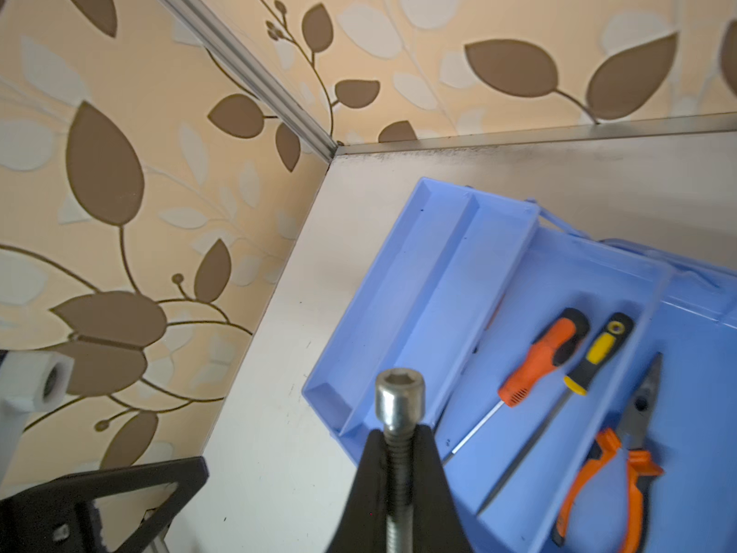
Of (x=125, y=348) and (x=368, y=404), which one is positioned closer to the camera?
(x=368, y=404)

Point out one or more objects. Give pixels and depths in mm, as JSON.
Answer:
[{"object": "silver bolt", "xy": [400, 395], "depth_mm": 83}]

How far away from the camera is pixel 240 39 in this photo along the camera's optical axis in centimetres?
52.1

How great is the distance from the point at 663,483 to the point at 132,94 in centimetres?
73.5

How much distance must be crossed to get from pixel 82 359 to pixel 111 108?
1.115ft

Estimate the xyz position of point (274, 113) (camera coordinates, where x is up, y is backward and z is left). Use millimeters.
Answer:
(304, -628, 182)

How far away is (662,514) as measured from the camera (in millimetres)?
211

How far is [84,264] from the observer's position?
1.574ft

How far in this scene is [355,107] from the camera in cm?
54.5

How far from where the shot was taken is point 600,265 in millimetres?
219

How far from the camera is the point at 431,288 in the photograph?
26.6cm

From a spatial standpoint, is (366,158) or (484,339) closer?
(484,339)

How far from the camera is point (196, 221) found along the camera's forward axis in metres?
0.568

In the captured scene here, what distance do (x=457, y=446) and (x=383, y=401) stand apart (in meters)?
0.196

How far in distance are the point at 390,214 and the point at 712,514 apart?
43.2cm

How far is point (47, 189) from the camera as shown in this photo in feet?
1.443

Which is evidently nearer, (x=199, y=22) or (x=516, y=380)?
(x=516, y=380)

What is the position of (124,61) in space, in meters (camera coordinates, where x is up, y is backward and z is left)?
(0.284, -0.466, 0.341)
